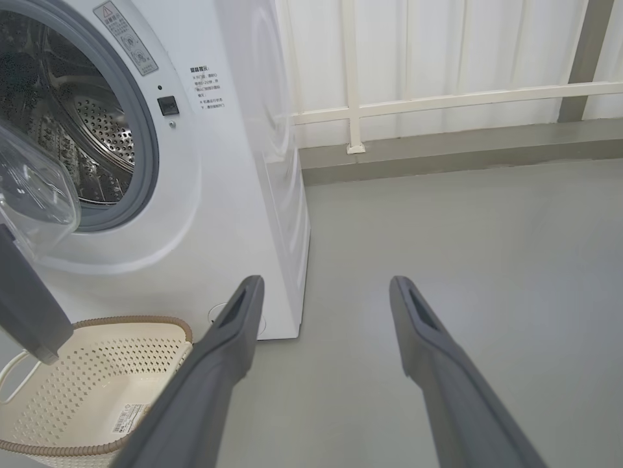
distance from camera to the spot at pixel (x=476, y=45) ... 39.7 inches.
distance the spot at pixel (x=350, y=307) to the spot at pixel (x=476, y=45) ... 37.7 inches.
depth reading for the spot at pixel (x=552, y=84) ... 41.6 inches.
